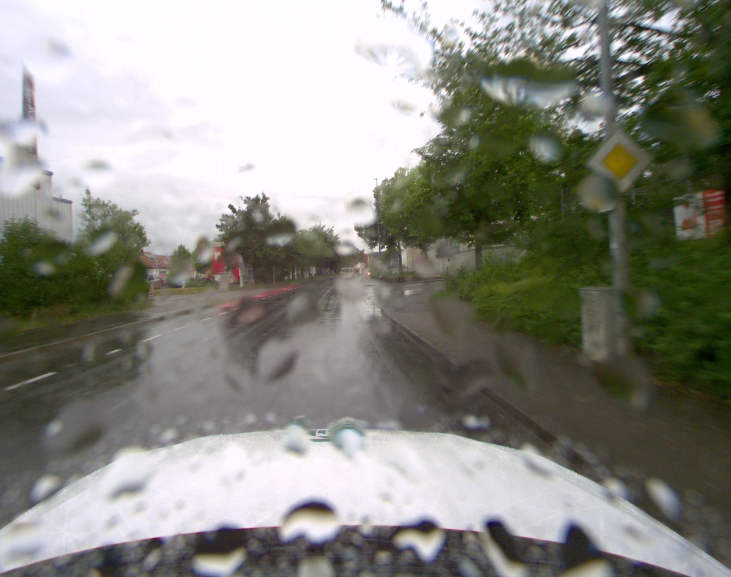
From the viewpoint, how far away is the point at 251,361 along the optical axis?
7.06m

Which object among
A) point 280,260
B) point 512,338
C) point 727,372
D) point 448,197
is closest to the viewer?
point 727,372

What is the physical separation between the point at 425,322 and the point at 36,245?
11549mm

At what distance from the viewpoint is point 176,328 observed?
1148 cm

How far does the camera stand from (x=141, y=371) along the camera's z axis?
1589 centimetres

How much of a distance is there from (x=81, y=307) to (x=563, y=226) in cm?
1526

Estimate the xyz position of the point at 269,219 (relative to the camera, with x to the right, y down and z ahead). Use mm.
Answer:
(-10362, -7249, 43321)

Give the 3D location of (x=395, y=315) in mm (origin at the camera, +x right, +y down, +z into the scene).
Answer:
(849, 804, 13241)

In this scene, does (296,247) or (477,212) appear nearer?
(477,212)

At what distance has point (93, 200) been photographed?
1015 inches

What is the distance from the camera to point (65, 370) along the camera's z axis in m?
12.5

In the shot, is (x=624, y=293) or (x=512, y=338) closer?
(x=624, y=293)

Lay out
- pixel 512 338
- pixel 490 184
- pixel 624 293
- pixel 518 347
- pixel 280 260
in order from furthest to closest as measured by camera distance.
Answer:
pixel 280 260 → pixel 490 184 → pixel 512 338 → pixel 518 347 → pixel 624 293

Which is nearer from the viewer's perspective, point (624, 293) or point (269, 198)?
point (624, 293)

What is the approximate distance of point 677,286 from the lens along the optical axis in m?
5.21

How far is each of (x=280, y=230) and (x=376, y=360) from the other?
39070mm

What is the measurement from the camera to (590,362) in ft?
20.2

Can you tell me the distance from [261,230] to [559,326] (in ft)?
117

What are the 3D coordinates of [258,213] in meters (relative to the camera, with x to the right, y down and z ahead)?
(-11.01, -7.46, 41.25)

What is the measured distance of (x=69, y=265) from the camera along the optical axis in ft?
37.4

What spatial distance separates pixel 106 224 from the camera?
25523mm

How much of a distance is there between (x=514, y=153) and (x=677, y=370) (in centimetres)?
386

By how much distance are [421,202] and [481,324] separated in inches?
259
